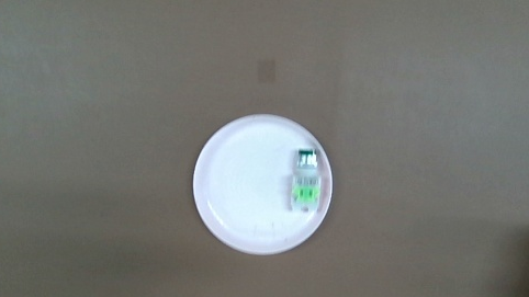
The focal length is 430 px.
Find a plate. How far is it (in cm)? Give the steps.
Location: (245, 169)
Endpoints: (193, 184), (331, 184)
Span in pixels = 331 - 193 = 138 px
True span ≈ 18.5 cm
Depth = focal length × true span / span in pixels = 430 × 18.5 / 138 = 57.6 cm
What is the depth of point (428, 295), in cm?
59.7
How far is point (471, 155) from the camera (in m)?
0.576
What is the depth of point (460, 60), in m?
0.562
